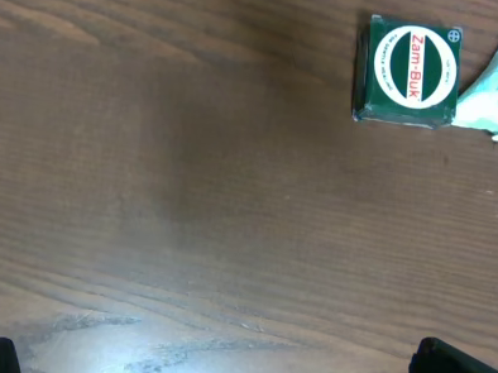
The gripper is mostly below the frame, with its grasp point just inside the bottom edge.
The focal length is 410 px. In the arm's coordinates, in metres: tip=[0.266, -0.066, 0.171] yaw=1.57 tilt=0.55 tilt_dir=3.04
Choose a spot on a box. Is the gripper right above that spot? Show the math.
Box: at (411, 70)
Going straight down, the gripper lands at: (194, 290)
Gap right in the image: about 0.137 m
Gap up in the image: about 0.143 m
Image right, in the arm's axes = (cos(yaw), sin(yaw)) = (cos(1.57), sin(1.57)) = (0.001, 1.000)
Image up, in the arm's axes = (-sin(yaw), cos(yaw)) = (-1.000, 0.001)
Move = gap right * image right + gap up * image up = 0.137 * (0.001, 1.000) + 0.143 * (-1.000, 0.001) = (-0.143, 0.137) m
Goal = tip + move = (0.266, -0.066) + (-0.143, 0.137) = (0.123, 0.071) m
Length of the move = sqrt((-0.143)^2 + 0.137^2) = 0.198 m
Lined up (within 0.02 m)? 0.198 >= 0.02, so no
